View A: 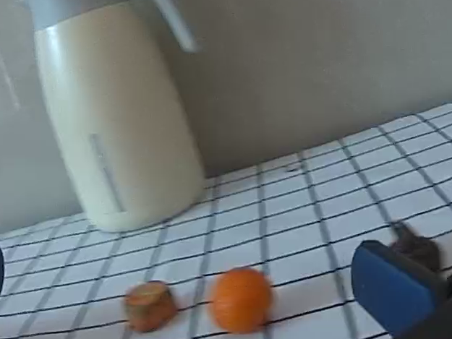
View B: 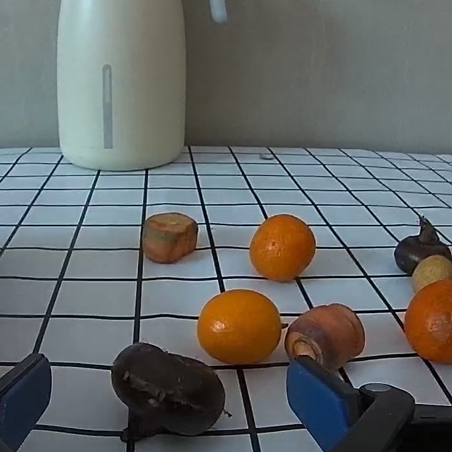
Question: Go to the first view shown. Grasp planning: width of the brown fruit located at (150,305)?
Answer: 0.033m.

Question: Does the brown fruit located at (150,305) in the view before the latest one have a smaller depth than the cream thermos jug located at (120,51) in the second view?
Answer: Yes.

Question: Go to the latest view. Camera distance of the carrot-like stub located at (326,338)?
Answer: 0.188m.

